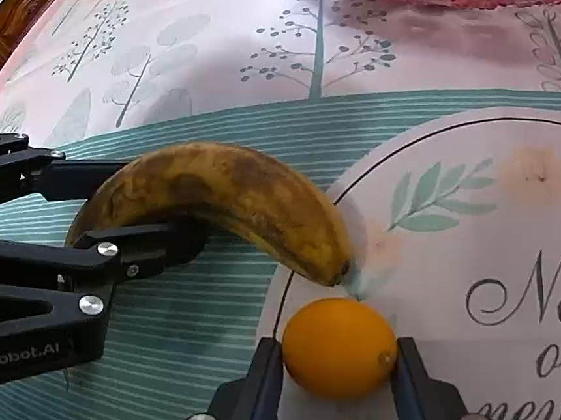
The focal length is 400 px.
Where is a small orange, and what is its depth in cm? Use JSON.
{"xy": [339, 348], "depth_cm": 10.5}
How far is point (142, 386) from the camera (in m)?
0.145
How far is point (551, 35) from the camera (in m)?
0.171
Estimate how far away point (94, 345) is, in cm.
9.3
